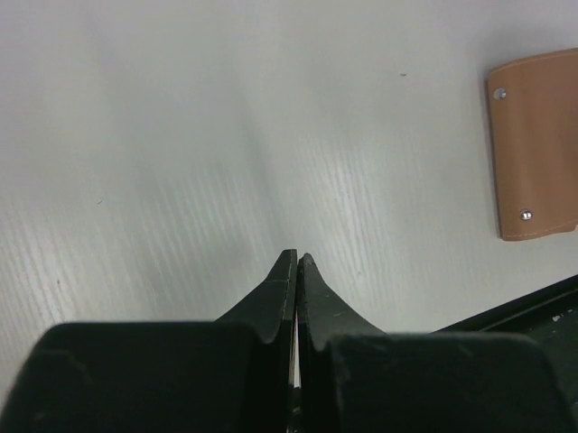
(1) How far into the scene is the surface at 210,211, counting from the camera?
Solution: 180 millimetres.
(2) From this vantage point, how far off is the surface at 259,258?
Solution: 188 millimetres.
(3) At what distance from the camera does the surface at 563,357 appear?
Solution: 241 millimetres.
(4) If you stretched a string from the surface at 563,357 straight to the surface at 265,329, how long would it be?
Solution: 267 millimetres.
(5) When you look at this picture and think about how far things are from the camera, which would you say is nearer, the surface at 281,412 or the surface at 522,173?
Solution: The surface at 281,412.
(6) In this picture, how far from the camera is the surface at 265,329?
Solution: 72 millimetres.
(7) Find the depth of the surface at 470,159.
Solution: 218 millimetres.
